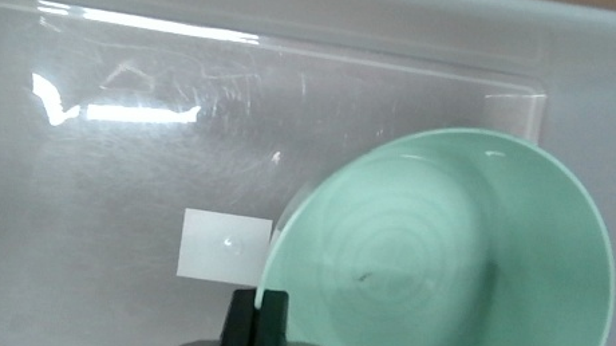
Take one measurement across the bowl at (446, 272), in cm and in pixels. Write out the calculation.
Actual size ≈ 11.1 cm
Opposite edges: (308, 199), (609, 327)
Apparent size = sqrt((609 - 308)^2 + (327 - 199)^2) = 327 px
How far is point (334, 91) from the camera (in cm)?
26.3
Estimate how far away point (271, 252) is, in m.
0.160
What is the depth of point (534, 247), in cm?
19.4
